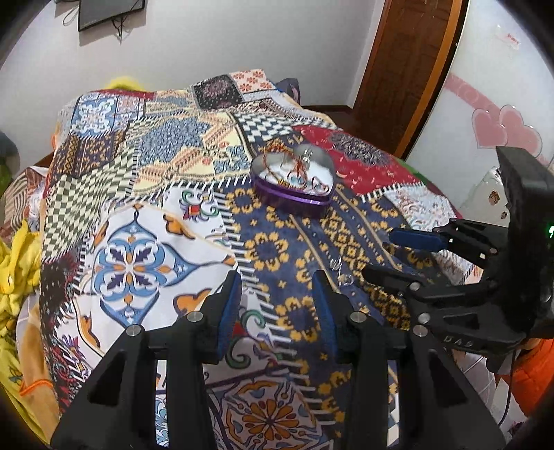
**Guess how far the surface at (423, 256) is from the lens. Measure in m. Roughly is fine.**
0.19 m.

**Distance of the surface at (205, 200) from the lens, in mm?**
230 mm.

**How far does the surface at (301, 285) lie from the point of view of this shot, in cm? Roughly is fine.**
18 cm.

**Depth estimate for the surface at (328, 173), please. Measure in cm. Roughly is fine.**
23 cm.

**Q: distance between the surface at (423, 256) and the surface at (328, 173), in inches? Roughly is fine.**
6 in.

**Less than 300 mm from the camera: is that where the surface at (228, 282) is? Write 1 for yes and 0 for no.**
1

